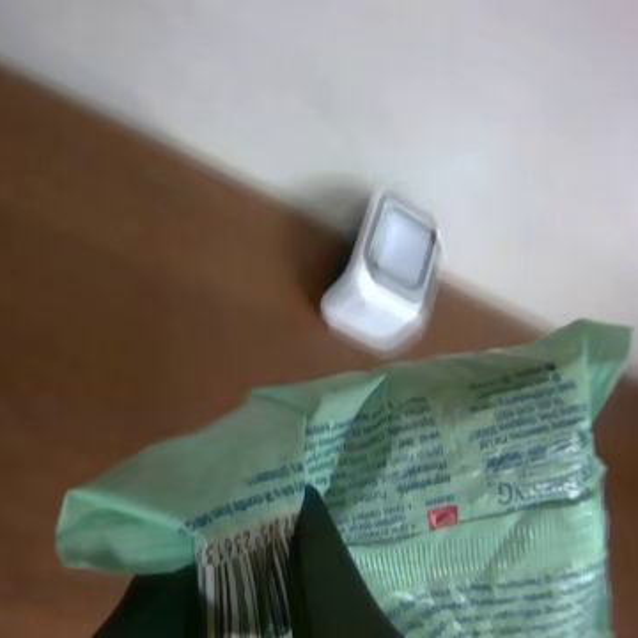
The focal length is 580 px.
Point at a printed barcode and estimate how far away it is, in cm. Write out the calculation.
Location: (245, 582)
Edges: (199, 579), (287, 579)
Apparent size = 287 - 199 = 88 px
Physical size ≈ 1.0 cm
Depth = focal length × physical size / apparent size = 580 × 1.0 / 88 = 6.6 cm
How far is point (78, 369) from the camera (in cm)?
42.7
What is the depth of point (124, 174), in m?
0.531
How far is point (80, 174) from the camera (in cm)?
50.6
